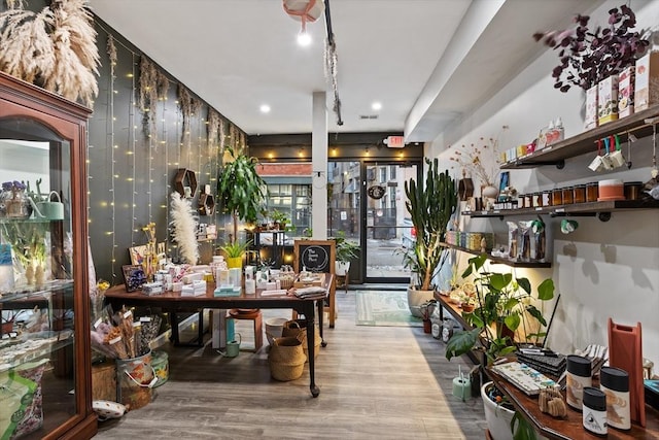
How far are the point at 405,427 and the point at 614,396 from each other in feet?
4.57

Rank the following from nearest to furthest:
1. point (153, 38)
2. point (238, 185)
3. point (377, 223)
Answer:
point (153, 38) < point (238, 185) < point (377, 223)

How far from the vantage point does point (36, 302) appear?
196cm

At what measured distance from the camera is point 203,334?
3941 mm

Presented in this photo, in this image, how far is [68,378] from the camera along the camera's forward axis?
2041 millimetres

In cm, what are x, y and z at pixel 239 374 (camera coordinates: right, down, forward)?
(-78, 133, 295)

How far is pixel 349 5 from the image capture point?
2.57 meters

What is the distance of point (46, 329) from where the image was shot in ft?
6.62

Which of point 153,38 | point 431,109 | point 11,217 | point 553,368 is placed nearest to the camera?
point 553,368

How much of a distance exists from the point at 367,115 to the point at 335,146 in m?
1.29

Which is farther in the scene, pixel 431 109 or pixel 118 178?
pixel 431 109

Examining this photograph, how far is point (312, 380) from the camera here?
2613 mm

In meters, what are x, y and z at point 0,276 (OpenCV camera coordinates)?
(-1.70, 0.29, 1.77)

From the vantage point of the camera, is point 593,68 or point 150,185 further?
point 150,185

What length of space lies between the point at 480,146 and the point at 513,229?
153 cm

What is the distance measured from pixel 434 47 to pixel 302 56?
126cm

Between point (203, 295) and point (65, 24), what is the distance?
201 cm

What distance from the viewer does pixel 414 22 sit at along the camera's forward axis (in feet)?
9.11

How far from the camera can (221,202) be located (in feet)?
17.5

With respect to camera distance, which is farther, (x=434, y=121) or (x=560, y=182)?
(x=434, y=121)

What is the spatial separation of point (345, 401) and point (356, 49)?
305 centimetres

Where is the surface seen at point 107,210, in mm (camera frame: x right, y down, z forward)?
(-1888, -79, 2910)

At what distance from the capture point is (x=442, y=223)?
4.50 meters
